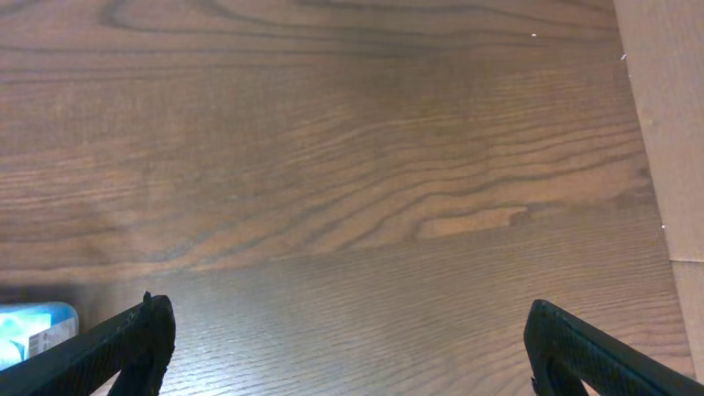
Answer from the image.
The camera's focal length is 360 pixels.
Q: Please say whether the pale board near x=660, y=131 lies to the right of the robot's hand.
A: Yes
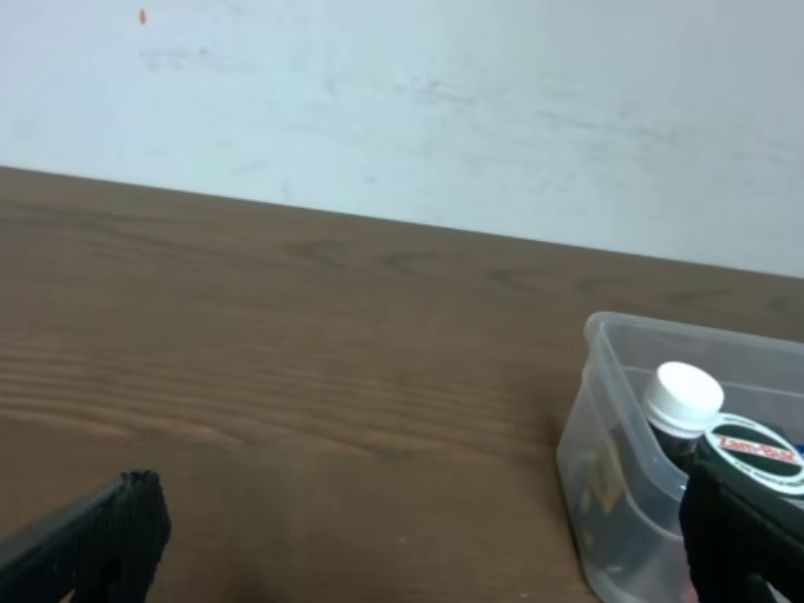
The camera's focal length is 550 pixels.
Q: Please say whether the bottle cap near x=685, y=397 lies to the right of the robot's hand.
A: Yes
